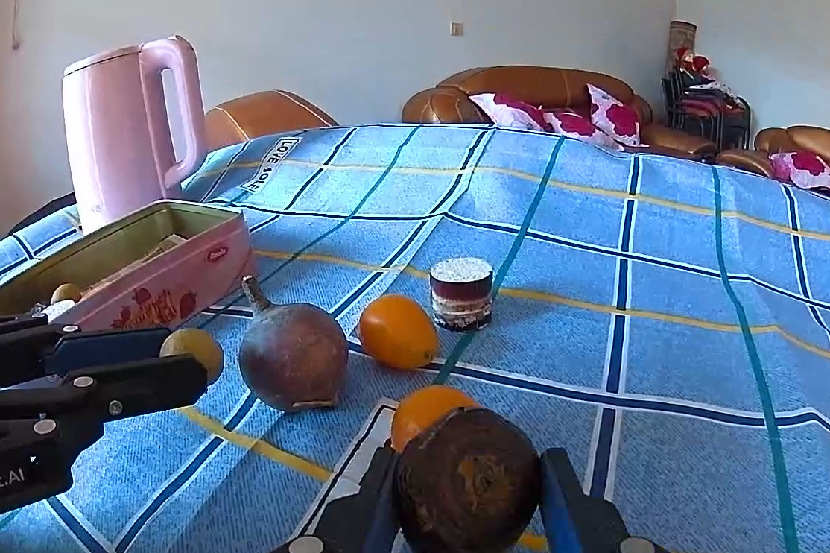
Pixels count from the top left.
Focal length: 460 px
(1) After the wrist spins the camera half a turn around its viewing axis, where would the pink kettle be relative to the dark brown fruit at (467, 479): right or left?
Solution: right
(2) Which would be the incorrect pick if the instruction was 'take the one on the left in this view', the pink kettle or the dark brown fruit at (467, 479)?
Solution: the dark brown fruit
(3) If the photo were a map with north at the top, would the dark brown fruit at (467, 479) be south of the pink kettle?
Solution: yes
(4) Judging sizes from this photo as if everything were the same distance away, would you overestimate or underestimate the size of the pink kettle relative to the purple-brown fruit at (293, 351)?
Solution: underestimate
